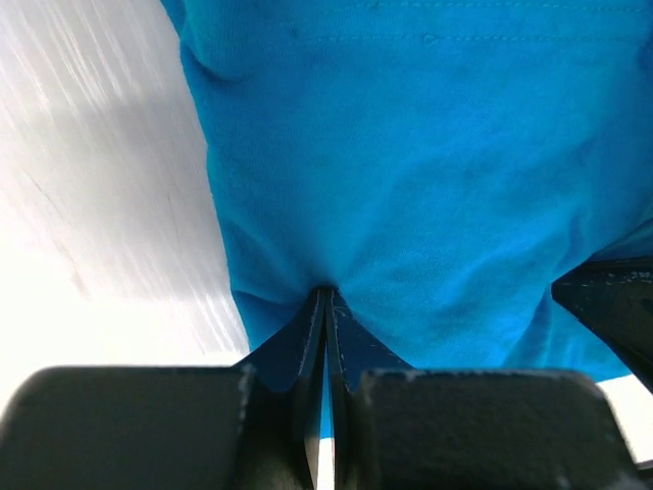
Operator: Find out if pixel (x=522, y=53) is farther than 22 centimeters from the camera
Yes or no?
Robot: no
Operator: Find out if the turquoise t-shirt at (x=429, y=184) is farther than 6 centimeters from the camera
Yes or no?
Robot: yes
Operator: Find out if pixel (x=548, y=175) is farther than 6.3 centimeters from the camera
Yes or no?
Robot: yes
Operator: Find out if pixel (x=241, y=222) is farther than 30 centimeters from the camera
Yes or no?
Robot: no
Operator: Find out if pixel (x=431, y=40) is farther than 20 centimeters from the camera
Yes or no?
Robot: no
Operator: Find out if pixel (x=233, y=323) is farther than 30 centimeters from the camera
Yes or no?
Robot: no
